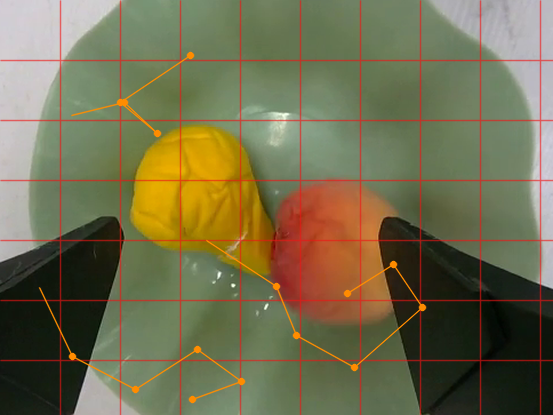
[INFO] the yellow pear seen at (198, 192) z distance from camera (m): 0.199
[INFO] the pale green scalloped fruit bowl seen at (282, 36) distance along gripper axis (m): 0.106
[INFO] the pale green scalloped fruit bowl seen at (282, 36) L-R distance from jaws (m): 0.015 to the right
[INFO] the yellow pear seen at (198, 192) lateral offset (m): 0.024 to the left
